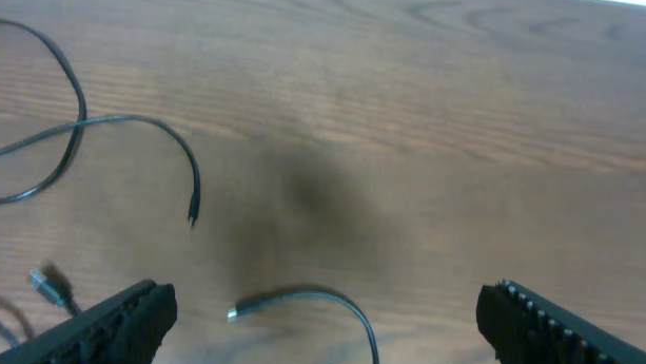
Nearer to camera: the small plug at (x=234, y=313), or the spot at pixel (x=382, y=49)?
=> the small plug at (x=234, y=313)
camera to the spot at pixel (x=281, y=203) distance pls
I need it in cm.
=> ~33.2 cm
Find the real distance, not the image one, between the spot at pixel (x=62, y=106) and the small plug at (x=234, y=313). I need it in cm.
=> ~27.6 cm
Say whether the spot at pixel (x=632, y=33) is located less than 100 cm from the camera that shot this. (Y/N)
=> Y
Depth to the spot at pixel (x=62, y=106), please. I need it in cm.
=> ~35.0 cm
